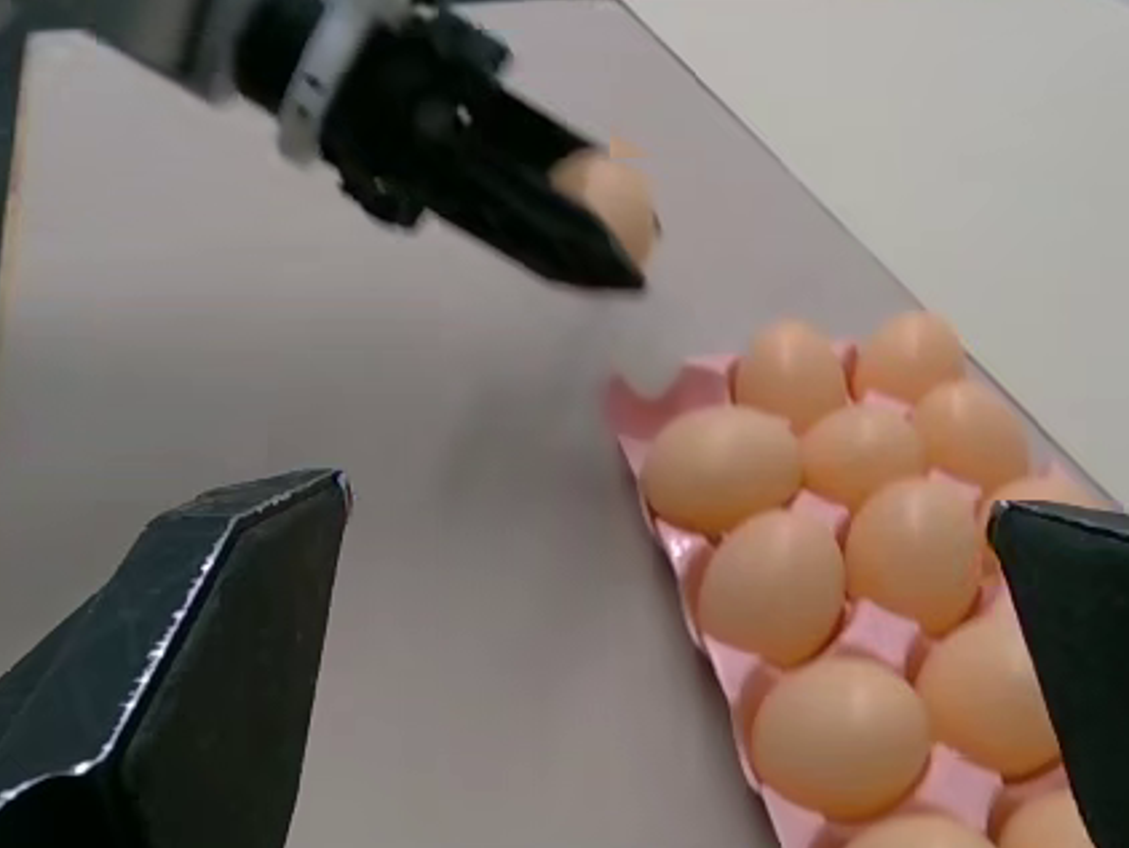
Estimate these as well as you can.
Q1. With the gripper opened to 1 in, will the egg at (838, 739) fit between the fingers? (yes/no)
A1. no

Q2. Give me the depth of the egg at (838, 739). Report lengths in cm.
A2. 25.5 cm

